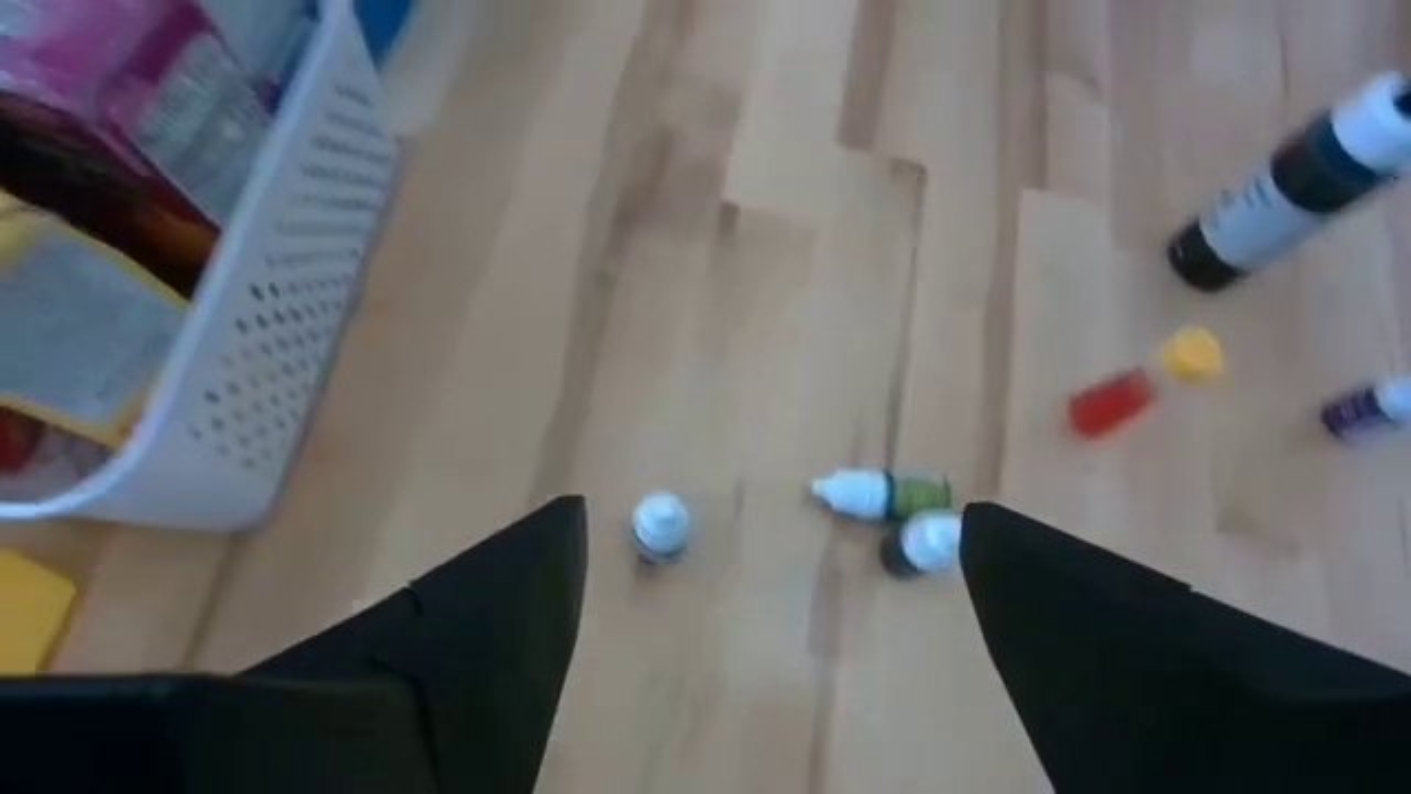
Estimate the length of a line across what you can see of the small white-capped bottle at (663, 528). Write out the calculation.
Real span ≈ 1.8 cm
Endpoints: (631, 528), (688, 528)
Span in pixels = 688 - 631 = 57 px
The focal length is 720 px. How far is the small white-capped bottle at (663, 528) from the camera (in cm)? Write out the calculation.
Distance = focal length * real span / span in pixels = 720 * 1.8 / 57 = 22.7 cm
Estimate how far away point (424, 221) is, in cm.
29.2
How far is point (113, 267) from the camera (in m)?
0.165
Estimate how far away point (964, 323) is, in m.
0.297
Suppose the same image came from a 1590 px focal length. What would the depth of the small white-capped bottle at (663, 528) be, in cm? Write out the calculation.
Distance = focal length * real span / span in pixels = 1590 * 1.8 / 57 = 50.2 cm
